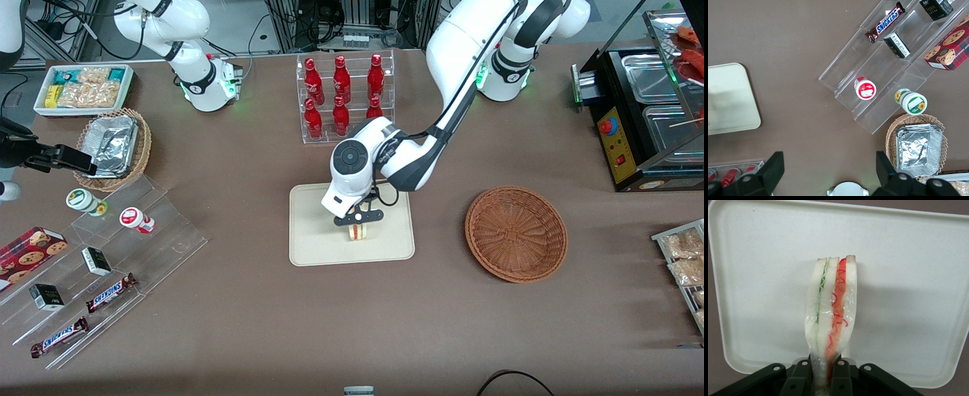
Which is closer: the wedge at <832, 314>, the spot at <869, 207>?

the wedge at <832, 314>

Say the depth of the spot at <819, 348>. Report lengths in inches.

~5.2in

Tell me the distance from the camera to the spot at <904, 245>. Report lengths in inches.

~8.5in

